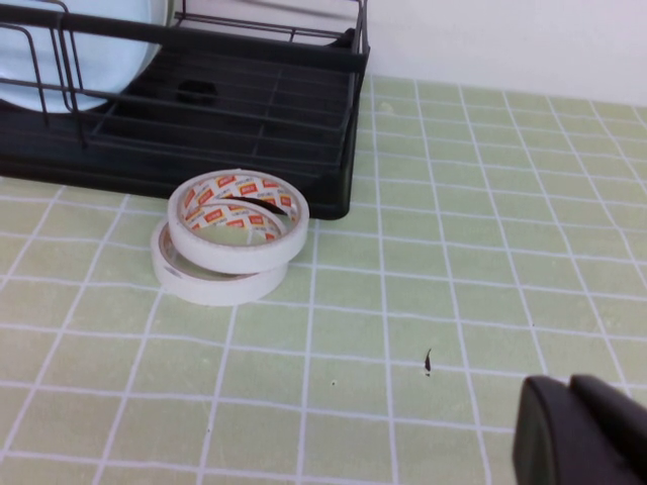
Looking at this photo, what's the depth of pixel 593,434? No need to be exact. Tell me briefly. Maybe 9 centimeters.
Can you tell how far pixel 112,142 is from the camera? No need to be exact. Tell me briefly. 48 centimeters from the camera.
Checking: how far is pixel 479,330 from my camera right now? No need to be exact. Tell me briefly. Depth: 42 centimeters.
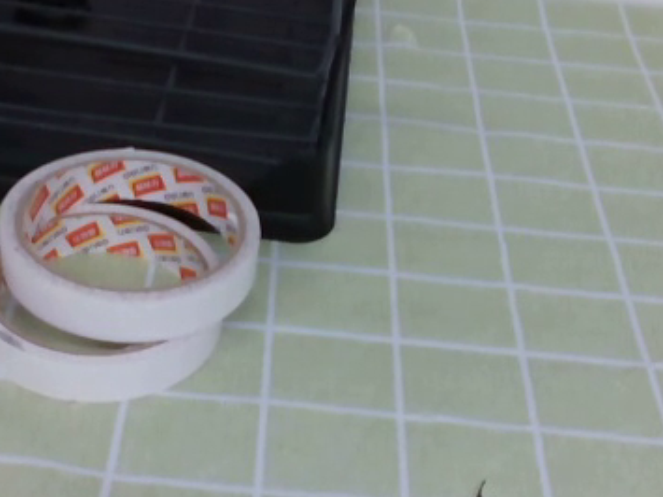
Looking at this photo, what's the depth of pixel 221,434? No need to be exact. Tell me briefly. Maybe 39 centimeters.
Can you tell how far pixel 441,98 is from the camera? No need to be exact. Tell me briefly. 60 centimeters from the camera.
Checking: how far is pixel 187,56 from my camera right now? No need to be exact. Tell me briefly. Depth: 53 centimeters.
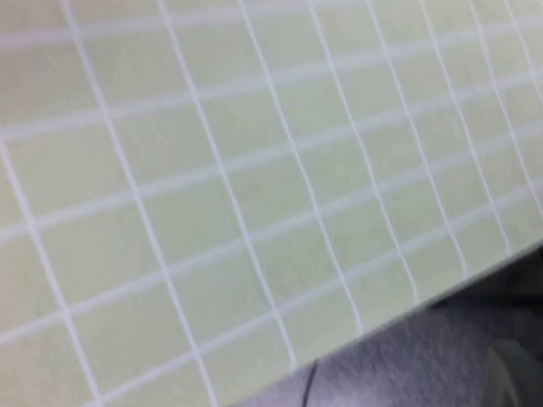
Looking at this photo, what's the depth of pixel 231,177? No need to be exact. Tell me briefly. Maybe 33 centimeters.
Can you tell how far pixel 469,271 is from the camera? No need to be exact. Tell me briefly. 41 centimeters from the camera.
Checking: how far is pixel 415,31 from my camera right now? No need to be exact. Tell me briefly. Depth: 44 centimeters.
